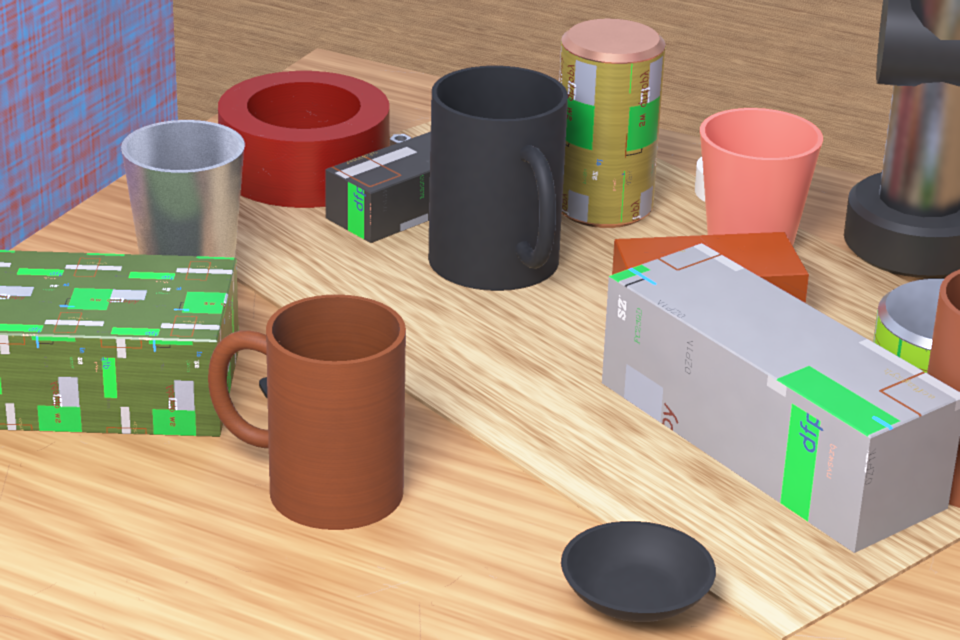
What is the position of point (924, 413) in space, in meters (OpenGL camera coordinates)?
(0.224, -0.047, -1.115)

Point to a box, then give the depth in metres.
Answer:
(782, 395), 1.139 metres

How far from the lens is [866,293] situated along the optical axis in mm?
1369

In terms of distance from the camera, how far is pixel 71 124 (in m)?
1.664

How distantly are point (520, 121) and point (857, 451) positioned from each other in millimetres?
317

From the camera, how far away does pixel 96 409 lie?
1203 millimetres

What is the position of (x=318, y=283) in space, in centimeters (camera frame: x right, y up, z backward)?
(-9.9, 2.2, -136.0)

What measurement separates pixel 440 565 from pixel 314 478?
7.8cm

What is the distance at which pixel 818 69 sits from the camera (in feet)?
12.271

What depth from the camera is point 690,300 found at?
1208 mm

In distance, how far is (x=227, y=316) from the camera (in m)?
1.226

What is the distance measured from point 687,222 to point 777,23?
2542 millimetres

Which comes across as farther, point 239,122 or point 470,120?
point 239,122

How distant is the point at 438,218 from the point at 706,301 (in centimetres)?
21.6

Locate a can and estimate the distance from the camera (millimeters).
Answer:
(611,120), 1393 millimeters

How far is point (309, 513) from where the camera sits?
1.136m

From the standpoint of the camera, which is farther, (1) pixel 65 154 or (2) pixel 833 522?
(1) pixel 65 154

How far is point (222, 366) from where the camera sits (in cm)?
115.0

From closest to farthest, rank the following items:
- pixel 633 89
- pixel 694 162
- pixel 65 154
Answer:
pixel 633 89 → pixel 694 162 → pixel 65 154
